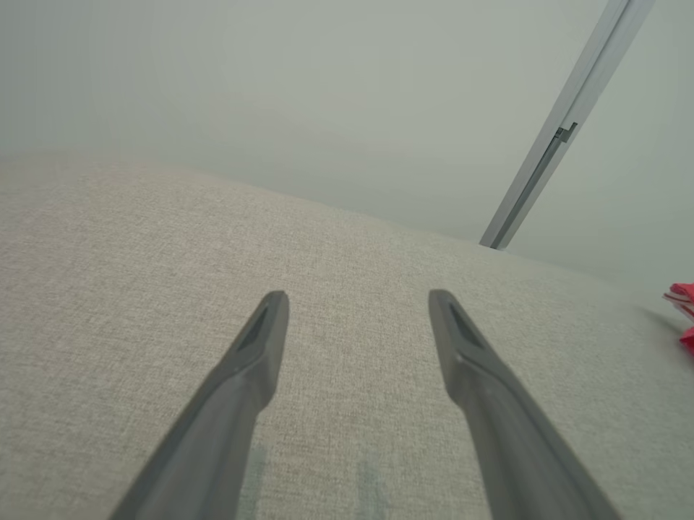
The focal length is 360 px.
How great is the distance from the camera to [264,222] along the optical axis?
0.315m

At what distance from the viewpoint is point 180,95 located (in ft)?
1.905

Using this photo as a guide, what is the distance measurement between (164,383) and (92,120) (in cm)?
63.6

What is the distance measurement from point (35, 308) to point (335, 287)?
0.539ft

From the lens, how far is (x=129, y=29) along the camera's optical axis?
52.8cm

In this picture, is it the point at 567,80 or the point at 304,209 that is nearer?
the point at 304,209

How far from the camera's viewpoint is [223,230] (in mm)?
283

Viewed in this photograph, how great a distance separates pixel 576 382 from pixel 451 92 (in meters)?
0.486

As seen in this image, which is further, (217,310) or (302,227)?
(302,227)

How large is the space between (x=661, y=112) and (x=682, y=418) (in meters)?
0.578

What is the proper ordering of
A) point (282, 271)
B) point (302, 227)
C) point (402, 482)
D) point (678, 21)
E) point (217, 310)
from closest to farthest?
point (402, 482)
point (217, 310)
point (282, 271)
point (302, 227)
point (678, 21)

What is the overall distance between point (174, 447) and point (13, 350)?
15.5 centimetres

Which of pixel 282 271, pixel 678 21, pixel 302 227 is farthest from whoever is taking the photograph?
pixel 678 21

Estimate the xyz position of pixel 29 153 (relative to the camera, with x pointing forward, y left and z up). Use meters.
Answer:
(0.336, 0.298, 0.100)

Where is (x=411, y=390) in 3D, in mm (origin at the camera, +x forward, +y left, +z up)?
(191, -34, -70)

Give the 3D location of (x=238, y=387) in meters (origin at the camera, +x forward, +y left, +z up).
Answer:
(0.077, 0.023, -0.027)

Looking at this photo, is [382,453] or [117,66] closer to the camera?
[382,453]

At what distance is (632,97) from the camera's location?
0.550 metres

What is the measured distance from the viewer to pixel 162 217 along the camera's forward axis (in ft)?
0.920

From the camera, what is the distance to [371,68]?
0.548 metres

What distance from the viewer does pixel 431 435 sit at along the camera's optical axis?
0.564ft

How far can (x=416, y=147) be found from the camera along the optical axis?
2.021 ft

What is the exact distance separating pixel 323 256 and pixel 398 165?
0.405 meters
